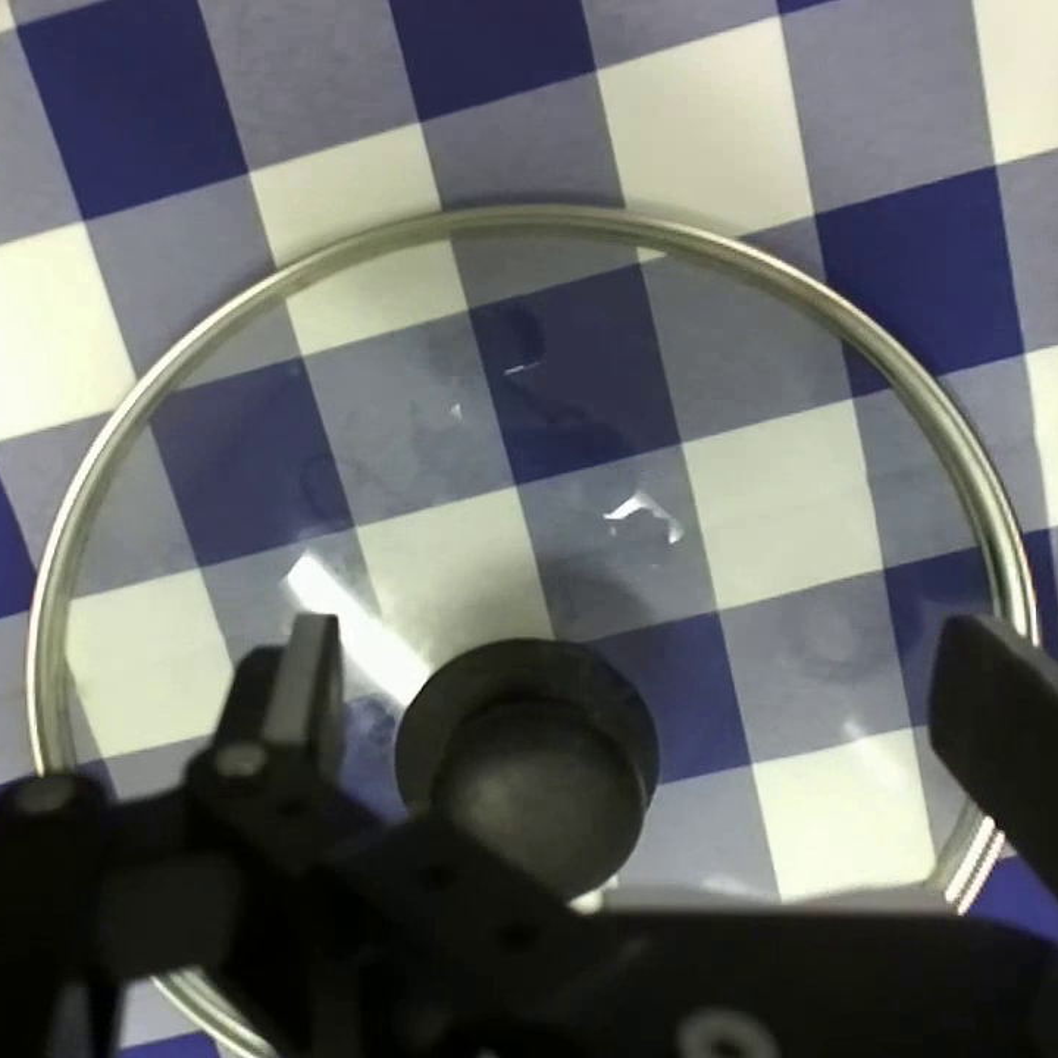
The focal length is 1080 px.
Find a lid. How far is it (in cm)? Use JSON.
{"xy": [537, 423], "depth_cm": 25.9}
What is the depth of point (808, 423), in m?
0.26
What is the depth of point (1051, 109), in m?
0.24
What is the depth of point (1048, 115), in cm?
23.8
